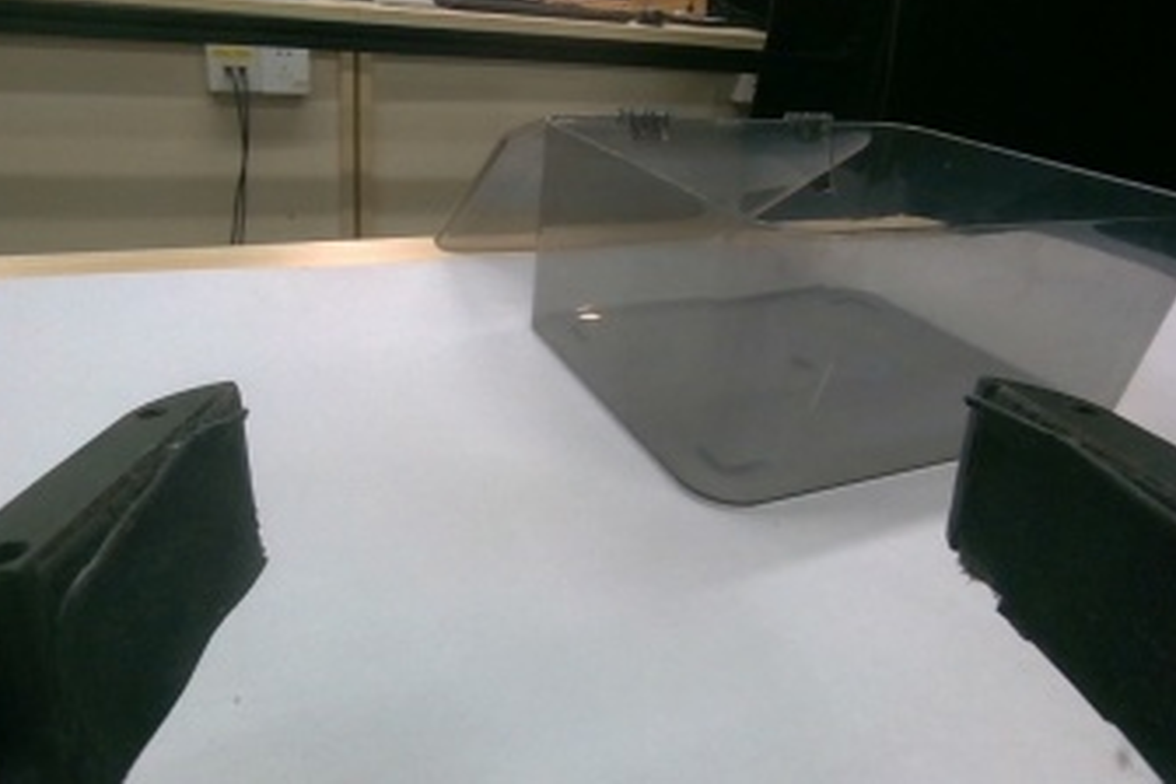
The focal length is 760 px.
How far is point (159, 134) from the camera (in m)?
1.300
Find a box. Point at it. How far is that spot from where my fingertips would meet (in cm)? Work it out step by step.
Where the fingertips would meet: pixel (590, 415), depth ≈ 11.4 cm
Box: pixel (834, 320), depth ≈ 23.5 cm
Forward = object depth − fingertip depth = 23.5 − 11.4 = 12.1 cm
Right of the fingertips ≈ 8.6 cm
Down from the fingertips ≈ -2.1 cm
Straight-line distance = √(forward² + right² + down²) = √(12.1² + 8.6² + (-2.1)²) = 15.0 cm
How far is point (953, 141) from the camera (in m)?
0.392
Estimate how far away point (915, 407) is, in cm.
27.3
